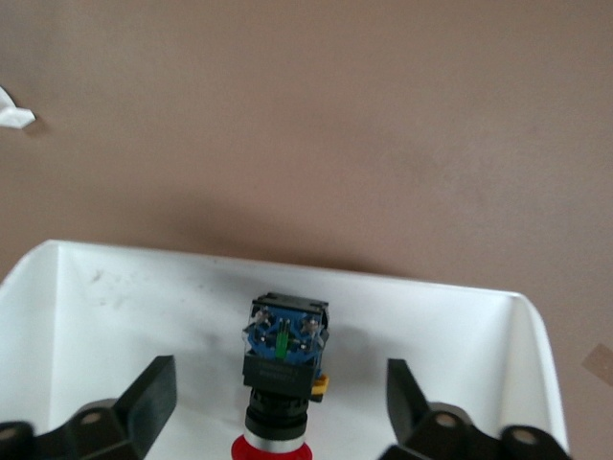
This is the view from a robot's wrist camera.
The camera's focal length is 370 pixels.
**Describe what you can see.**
My two black gripper fingers reach into a white bin holding a red-headed switch with a black and blue body, and the bin sits on a plain brown surface with a scrap of something white at the left edge.

**Is the surface at <398, 38> less than 10 centimetres from the camera? Answer in JSON.**
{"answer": false}

**Quick check: how far is the point at <124, 308> from the surface at <283, 184> (centimeters)? Answer in JSON.**
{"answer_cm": 17.2}

**How far back from the lens is the surface at <533, 414> (centimeters)? Answer in JSON.**
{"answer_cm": 15.5}

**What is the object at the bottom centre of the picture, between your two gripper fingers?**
It looks like a push-button switch with a red head and a black and blue contact block.

**How far back from the red button at <283, 369> is the point at <124, 308> along the optical axis (centimeters)? Answer in JSON.**
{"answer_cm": 3.8}

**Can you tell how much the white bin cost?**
No, I can't tell its price from a photo.

